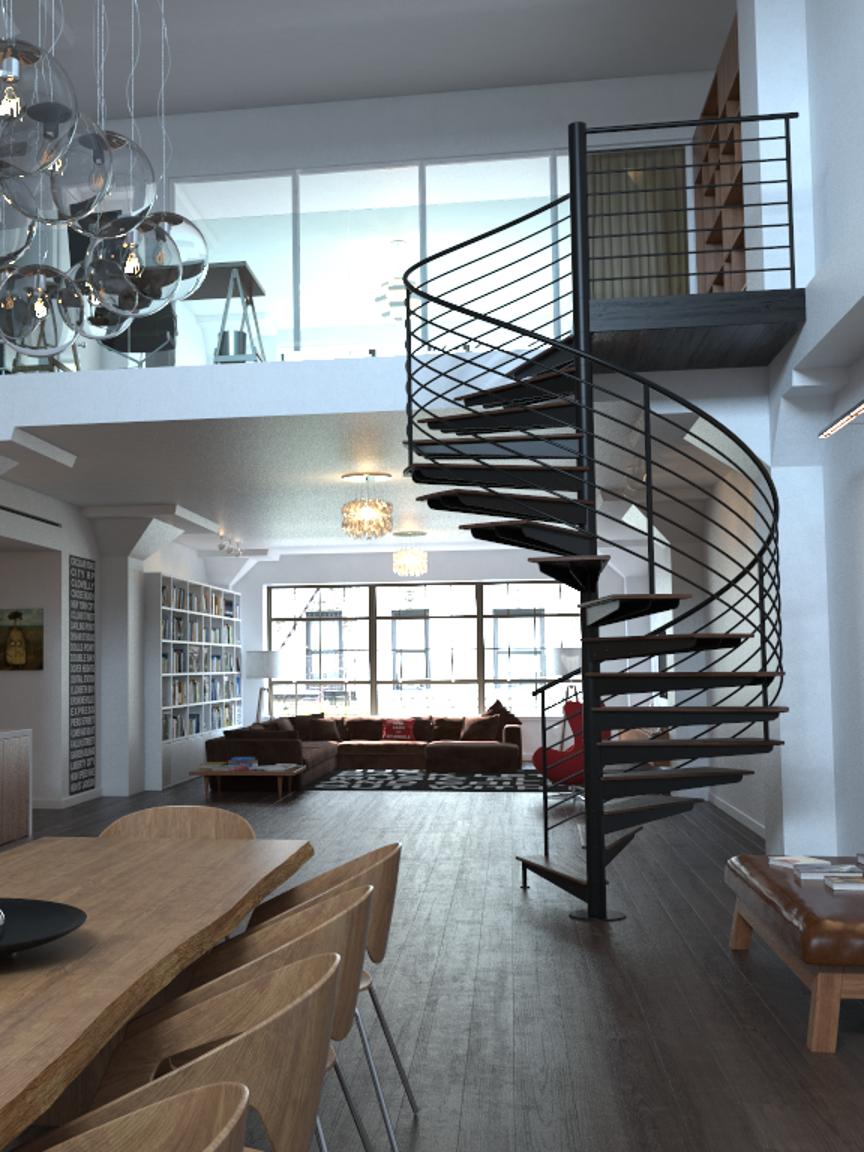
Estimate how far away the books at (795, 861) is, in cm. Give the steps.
Endpoints: (769, 860), (830, 862)
True size ≈ 27.2 cm
Size in the image = √((830 − 769)² + (862 − 860)²) = 61 px
Focal length ≈ 1330 px
Depth = focal length × true size / size in the image = 1330 × 27.2 / 61 = 593.0 cm
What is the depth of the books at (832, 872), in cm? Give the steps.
Endpoints: (794, 874), (860, 871)
True size ≈ 27.6 cm
Size in the image = √((860 − 794)² + (874 − 871)²) = 66 px
Depth = focal length × true size / size in the image = 1330 × 27.6 / 66 = 556.2 cm
